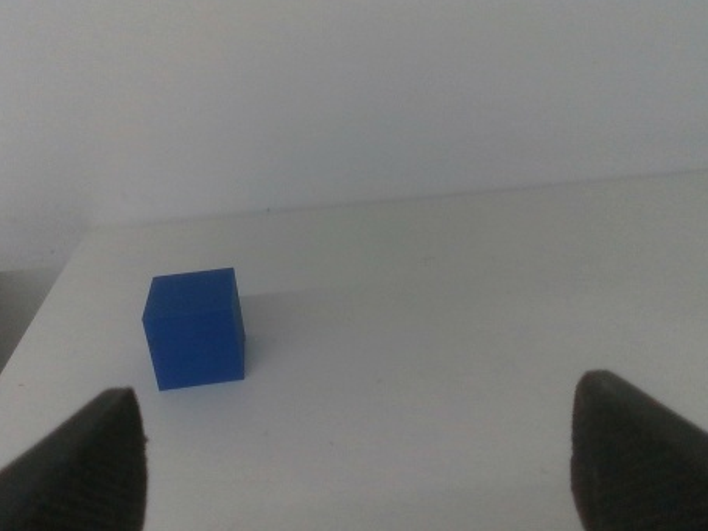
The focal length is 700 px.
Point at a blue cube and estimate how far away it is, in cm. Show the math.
Pixel: (195, 332)
Endpoints: (186, 274), (201, 385)
Span in the image = √((201 − 186)² + (385 − 274)²) = 112 px
True span ≈ 6.8 cm
Distance from the camera = focal length × true span / span in the image = 700 × 6.8 / 112 = 42.5 cm
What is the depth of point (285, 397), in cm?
40.5
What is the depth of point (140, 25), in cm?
56.6
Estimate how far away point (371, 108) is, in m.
0.603
